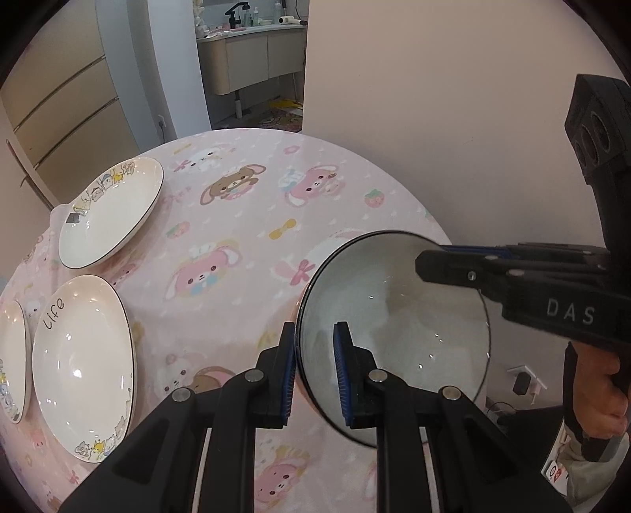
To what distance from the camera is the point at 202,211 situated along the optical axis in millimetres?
267

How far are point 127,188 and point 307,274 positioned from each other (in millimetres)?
321

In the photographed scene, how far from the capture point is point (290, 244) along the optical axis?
0.815 ft

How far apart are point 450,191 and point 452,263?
35.6 cm

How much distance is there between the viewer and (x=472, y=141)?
288mm

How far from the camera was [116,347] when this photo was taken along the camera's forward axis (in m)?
0.178

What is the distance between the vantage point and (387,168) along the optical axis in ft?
1.482

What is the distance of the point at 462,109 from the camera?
0.263 meters

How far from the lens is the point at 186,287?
0.716ft

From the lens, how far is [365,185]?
301mm

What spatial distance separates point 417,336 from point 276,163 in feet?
0.931

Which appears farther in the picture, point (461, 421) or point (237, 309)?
point (237, 309)

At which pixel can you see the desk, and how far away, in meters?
(245,221), 0.261 meters

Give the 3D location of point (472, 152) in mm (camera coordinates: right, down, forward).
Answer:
(256, -185, 302)

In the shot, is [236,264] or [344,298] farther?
[236,264]

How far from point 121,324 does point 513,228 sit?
0.574 meters

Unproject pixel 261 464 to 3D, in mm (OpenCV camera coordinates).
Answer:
(-44, 162, 145)
